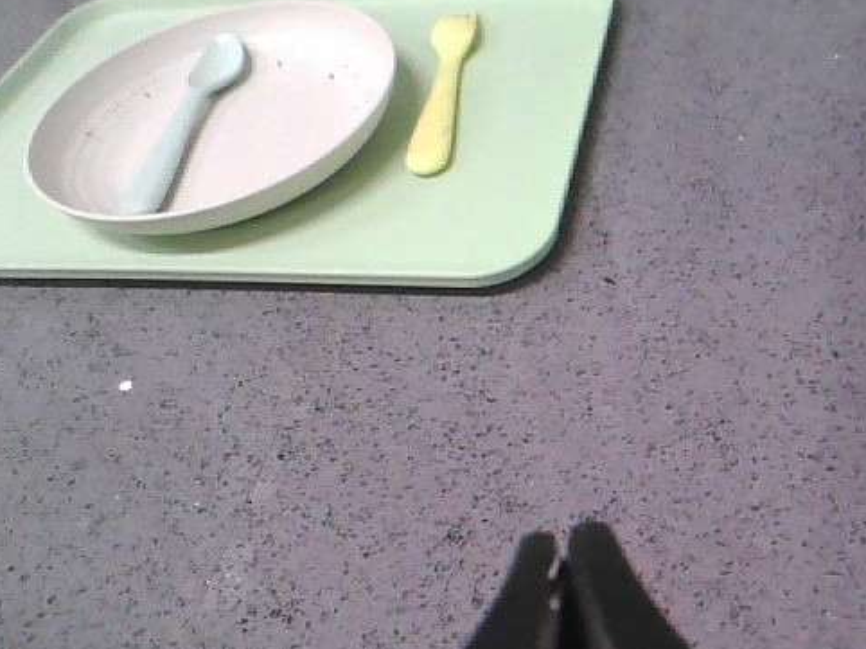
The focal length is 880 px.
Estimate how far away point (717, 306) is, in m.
0.363
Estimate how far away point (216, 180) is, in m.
0.459
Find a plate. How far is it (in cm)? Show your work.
Position in the image: (279, 132)
Edges: (35, 185), (393, 57)
Size in the image = sqrt((393 - 35)^2 + (185 - 57)^2) = 380 px
Real size ≈ 19.1 cm
Distance = focal length * real size / size in the image = 880 * 19.1 / 380 = 44.2 cm
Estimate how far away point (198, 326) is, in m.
0.399
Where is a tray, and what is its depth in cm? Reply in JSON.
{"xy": [475, 225], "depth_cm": 41.5}
